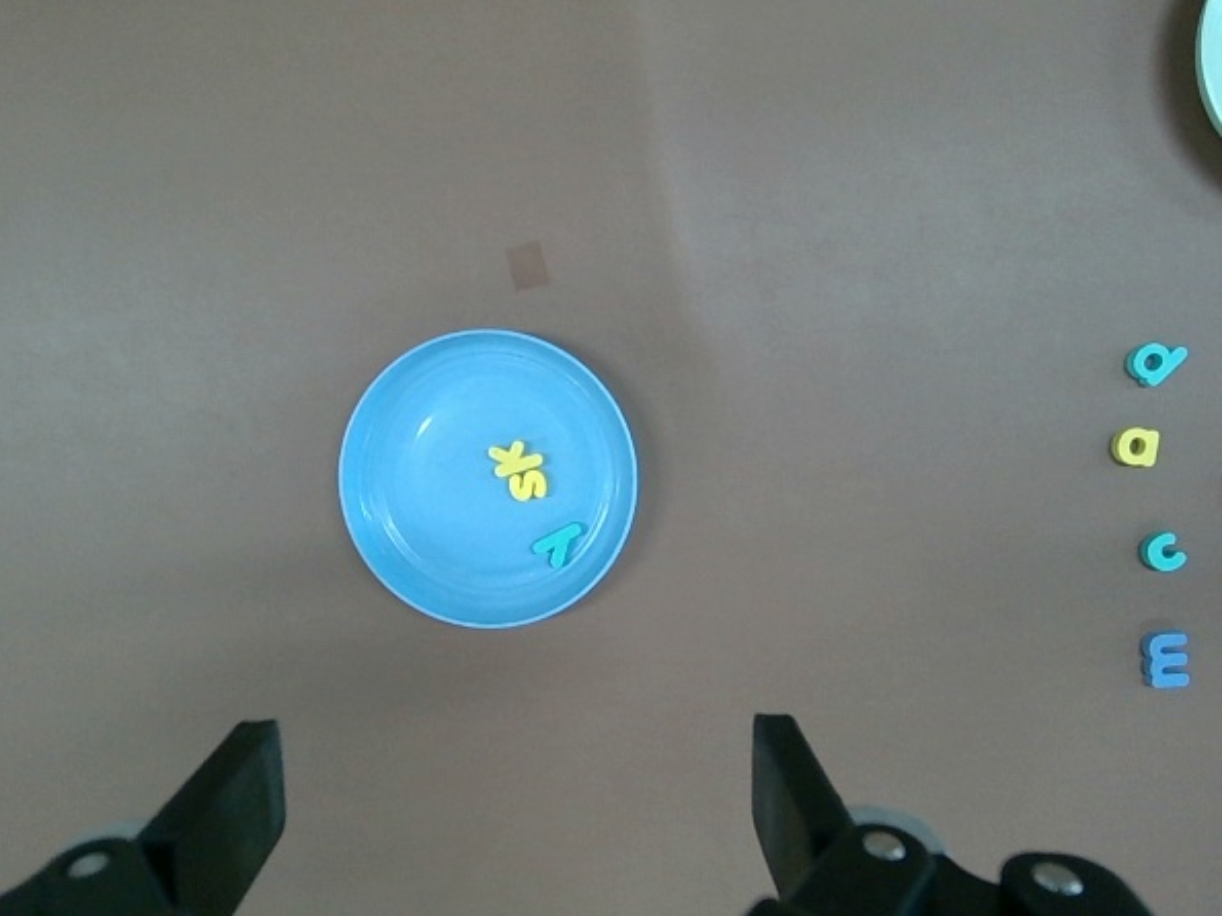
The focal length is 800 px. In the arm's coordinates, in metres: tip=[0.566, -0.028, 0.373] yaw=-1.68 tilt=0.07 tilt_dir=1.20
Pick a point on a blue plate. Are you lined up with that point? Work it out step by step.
Blue plate: at (444, 530)
Going straight down, the gripper lands at: (595, 485)
Gap right in the picture ≈ -0.103 m
Gap up in the picture ≈ -0.031 m
Picture right, in the arm's axes = (cos(yaw), sin(yaw)) = (cos(-1.68), sin(-1.68)) = (-0.109, -0.994)
Picture up, in the arm's axes = (-sin(yaw), cos(yaw)) = (0.994, -0.109)
Move = gap right × picture right + gap up × picture up = -0.103 × (-0.109, -0.994) + (-0.031) × (0.994, -0.109) = (-0.020, 0.106) m
New position = tip + move = (0.566, -0.028) + (-0.020, 0.106) = (0.546, 0.078) m
Distance to move = √((-0.020)² + 0.106²) = 0.108 m
Lined up (within 0.02 m)? 0.108 ≥ 0.02, so no
